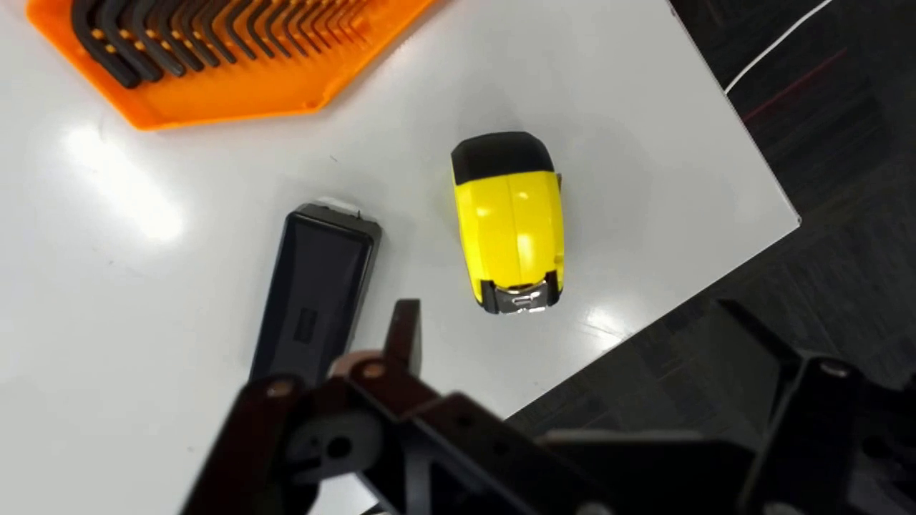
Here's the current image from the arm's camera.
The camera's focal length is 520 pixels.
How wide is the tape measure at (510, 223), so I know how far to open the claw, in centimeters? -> roughly 4.6 centimeters
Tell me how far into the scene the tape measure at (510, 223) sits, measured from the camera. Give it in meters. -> The camera is 0.224 meters from the tape measure at (510, 223).
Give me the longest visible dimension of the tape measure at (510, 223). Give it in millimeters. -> 85 millimeters end to end.
